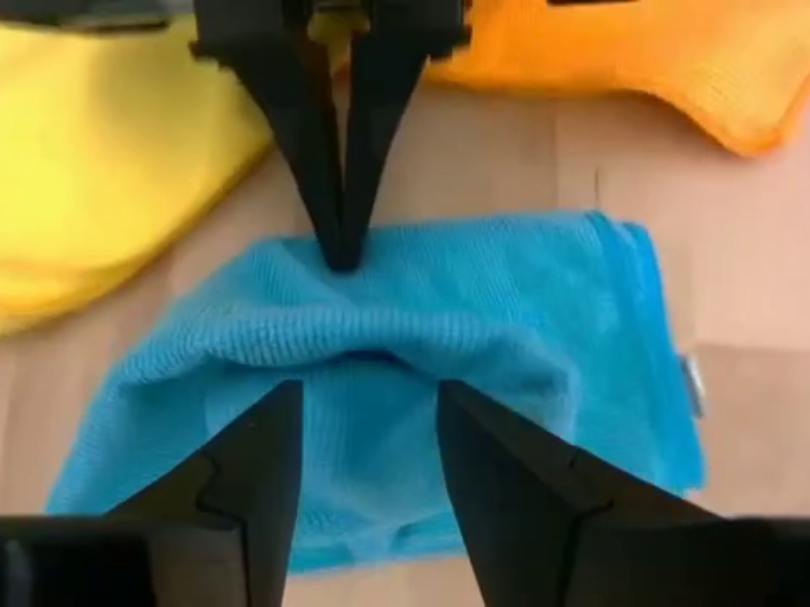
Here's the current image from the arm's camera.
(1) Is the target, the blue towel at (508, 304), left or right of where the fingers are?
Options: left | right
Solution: right
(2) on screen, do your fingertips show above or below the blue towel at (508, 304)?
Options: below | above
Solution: below
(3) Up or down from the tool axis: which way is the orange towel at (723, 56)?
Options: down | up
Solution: up
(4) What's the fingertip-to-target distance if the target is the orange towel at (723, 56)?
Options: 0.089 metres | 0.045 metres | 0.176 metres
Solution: 0.176 metres
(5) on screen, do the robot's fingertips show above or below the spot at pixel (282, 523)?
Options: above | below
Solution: above
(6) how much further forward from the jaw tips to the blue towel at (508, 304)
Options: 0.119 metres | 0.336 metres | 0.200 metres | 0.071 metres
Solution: 0.071 metres
